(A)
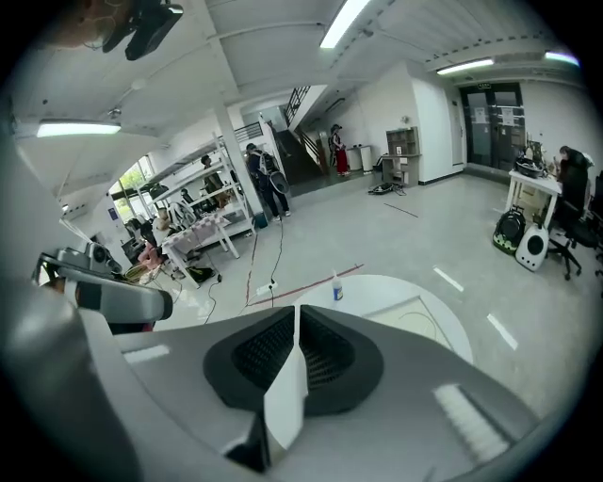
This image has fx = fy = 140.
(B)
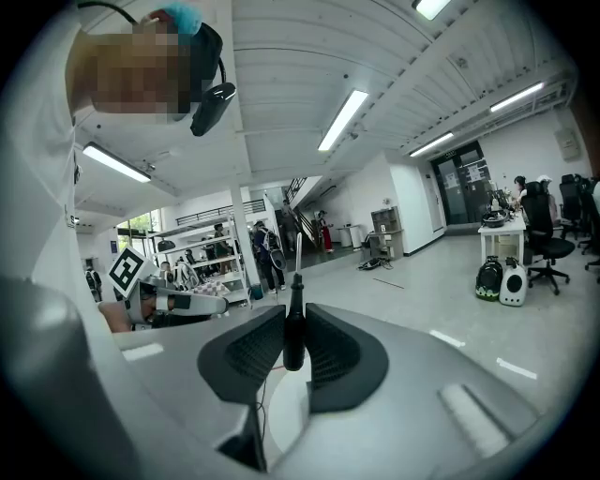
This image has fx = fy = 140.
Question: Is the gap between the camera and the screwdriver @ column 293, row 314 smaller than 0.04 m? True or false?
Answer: false

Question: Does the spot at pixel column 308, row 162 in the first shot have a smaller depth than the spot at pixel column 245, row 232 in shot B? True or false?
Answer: false

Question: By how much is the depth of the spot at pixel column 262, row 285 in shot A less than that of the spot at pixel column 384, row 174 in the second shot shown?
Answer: 1.61 m

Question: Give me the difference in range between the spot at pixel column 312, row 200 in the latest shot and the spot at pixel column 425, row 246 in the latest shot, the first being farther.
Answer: ~2.00 m

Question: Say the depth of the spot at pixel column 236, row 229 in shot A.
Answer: ~3.04 m

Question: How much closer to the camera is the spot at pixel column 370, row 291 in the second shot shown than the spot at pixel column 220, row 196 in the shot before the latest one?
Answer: 0.90 m

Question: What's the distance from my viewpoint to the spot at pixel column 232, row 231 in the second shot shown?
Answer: ~3.00 m

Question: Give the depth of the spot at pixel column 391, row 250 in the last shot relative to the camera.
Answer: ~3.23 m

